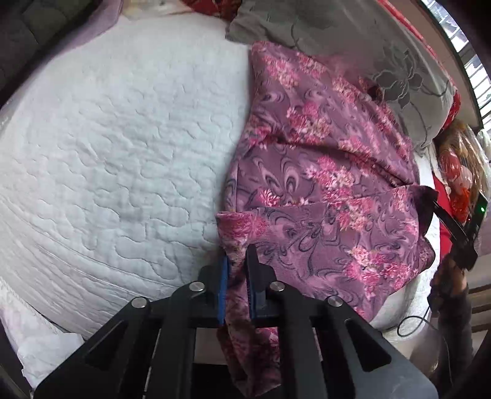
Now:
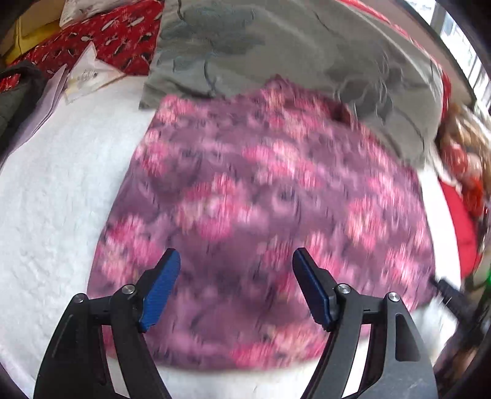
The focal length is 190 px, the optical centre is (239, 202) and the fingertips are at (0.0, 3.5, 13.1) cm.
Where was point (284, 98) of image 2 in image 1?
[345, 69]
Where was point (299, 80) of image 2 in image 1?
[353, 60]
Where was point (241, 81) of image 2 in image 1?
[316, 47]
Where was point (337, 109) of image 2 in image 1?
[372, 88]
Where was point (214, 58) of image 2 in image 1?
[299, 24]
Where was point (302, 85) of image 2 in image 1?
[354, 64]
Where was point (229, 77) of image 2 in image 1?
[308, 41]
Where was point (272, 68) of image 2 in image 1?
[338, 46]
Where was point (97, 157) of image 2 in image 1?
[204, 62]
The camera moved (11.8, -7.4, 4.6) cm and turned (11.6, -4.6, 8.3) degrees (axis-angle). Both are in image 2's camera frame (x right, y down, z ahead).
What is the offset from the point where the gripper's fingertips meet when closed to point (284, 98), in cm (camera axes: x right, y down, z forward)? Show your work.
In image 1: (345, 69)
Lens distortion: too large to triangulate
Depth by eye: about 22.5 cm
Right of the camera: about 6.1 cm
Down from the camera: about -14.2 cm
From the fingertips = (right, down, depth) - fingertips = (6.1, -14.2, 22.5) - (0.0, 3.5, 13.1) = (6.1, -17.7, 9.4) cm
If I closed now, would that point be between the fingertips? no
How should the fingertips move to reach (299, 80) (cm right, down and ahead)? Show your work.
In image 1: (353, 60)
Lens distortion: too large to triangulate
Depth by eye: about 23.8 cm
Right of the camera: about 9.3 cm
Down from the camera: about -18.9 cm
From the fingertips = (right, down, depth) - fingertips = (9.3, -18.9, 23.8) - (0.0, 3.5, 13.1) = (9.3, -22.4, 10.7) cm
If I closed now, would that point be between the fingertips? no
